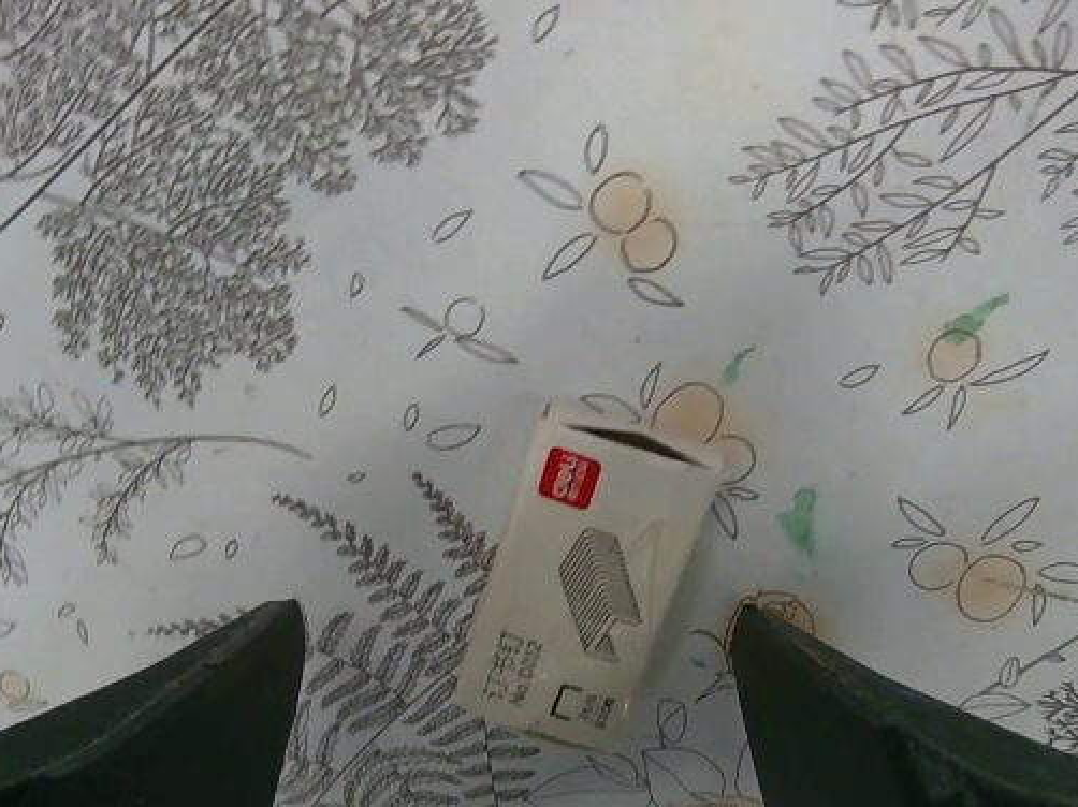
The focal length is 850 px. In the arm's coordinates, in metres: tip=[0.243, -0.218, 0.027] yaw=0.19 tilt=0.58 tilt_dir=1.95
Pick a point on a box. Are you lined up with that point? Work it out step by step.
Box: at (617, 494)
Where the gripper would land: (518, 624)
Error right in the image ≈ 0.017 m
Error up in the image ≈ 0.027 m
Image right, in the arm's axes = (cos(yaw), sin(yaw)) = (cos(0.19), sin(0.19)) = (0.982, 0.189)
Image up, in the arm's axes = (-sin(yaw), cos(yaw)) = (-0.189, 0.982)
Move = error right × image right + error up × image up = 0.017 × (0.982, 0.189) + 0.027 × (-0.189, 0.982) = (0.012, 0.030) m
Goal = tip + move = (0.243, -0.218) + (0.012, 0.030) = (0.255, -0.188) m
Distance to move = √(0.012² + 0.030²) = 0.032 m
Lined up (within 0.02 m)? 0.032 ≥ 0.02, so no
